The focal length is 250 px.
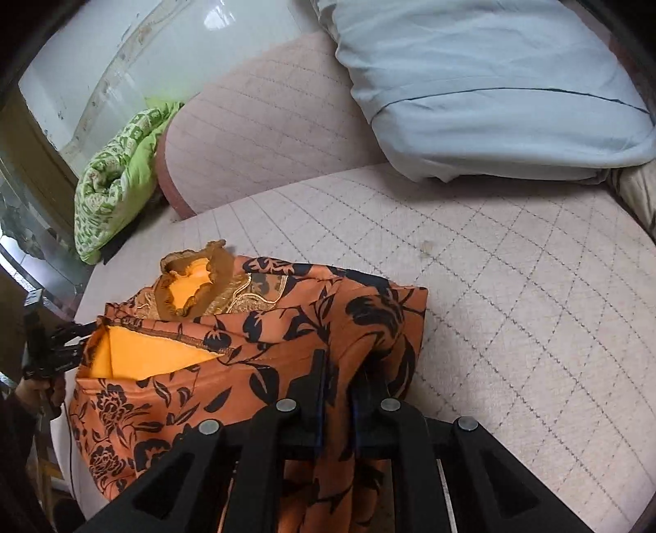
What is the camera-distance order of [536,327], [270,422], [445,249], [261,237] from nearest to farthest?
[270,422] < [536,327] < [445,249] < [261,237]

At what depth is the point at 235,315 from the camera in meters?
0.196

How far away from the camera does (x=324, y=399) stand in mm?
83

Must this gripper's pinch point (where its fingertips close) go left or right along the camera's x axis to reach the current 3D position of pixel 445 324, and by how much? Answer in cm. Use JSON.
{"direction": "right", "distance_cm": 7.7}

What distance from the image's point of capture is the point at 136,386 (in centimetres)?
16.5

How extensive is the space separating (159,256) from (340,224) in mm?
309

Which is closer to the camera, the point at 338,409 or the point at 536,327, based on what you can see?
the point at 338,409

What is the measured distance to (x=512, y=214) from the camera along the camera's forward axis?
0.621 feet

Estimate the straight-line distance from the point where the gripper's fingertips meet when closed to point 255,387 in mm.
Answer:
62

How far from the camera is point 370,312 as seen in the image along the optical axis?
0.111 m

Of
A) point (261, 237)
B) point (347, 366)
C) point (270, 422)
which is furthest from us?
point (261, 237)

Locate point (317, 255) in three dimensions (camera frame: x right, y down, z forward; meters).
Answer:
(-0.013, -0.024, 0.238)

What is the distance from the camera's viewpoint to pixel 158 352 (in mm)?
193

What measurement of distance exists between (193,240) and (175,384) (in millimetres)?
245

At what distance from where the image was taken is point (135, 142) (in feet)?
1.126

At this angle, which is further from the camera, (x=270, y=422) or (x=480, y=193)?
(x=480, y=193)

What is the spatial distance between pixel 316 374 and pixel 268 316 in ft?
0.328

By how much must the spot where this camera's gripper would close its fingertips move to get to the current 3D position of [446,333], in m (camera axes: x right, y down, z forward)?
(0.077, -0.001, 0.026)

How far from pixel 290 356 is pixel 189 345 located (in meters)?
0.105

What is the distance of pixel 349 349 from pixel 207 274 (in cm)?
22.5

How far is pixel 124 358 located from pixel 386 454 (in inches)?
10.91

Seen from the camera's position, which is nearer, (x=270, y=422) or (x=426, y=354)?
(x=270, y=422)

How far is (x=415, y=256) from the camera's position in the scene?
0.201 meters

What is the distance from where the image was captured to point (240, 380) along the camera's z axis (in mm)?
154

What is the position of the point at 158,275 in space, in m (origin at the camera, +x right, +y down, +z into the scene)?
(-0.261, -0.008, 0.315)

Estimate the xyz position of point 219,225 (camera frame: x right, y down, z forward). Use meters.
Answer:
(-0.165, -0.081, 0.340)

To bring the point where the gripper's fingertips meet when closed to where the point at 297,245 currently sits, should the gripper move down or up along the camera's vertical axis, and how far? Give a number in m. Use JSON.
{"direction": "up", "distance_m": 0.073}
